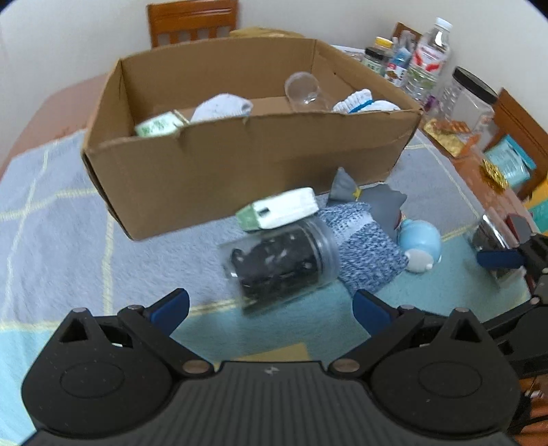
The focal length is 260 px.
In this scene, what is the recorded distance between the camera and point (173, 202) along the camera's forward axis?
0.610 ft

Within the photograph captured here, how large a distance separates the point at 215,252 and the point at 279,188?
7.7cm

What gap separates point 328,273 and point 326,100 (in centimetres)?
28.5

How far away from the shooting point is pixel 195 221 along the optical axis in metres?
0.22

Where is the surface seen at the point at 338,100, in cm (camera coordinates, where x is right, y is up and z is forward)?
(9.4, 18.4, 31.9)

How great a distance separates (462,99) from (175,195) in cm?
44.0

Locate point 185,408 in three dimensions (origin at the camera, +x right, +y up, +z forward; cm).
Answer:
(-1.9, -3.8, 4.4)

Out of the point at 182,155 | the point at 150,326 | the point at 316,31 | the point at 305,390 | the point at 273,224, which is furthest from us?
the point at 316,31

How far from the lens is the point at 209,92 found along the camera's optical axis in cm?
32.2

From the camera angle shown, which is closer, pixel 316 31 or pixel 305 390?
pixel 305 390

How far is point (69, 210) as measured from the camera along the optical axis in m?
0.22

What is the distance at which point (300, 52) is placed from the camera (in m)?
0.31

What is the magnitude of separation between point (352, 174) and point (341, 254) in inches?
3.88

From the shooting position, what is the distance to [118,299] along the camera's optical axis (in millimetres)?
178

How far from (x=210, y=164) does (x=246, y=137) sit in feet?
0.10

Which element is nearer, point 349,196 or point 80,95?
point 349,196

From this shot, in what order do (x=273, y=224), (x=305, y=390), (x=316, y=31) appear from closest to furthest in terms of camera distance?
(x=305, y=390), (x=273, y=224), (x=316, y=31)

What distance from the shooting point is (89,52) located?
0.69m

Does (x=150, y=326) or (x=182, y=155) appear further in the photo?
(x=182, y=155)

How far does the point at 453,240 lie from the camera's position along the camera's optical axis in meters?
0.25

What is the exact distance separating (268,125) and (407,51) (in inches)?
18.32

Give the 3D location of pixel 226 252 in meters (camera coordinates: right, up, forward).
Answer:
(-0.029, -0.014, 0.164)

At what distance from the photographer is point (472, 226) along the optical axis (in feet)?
0.87
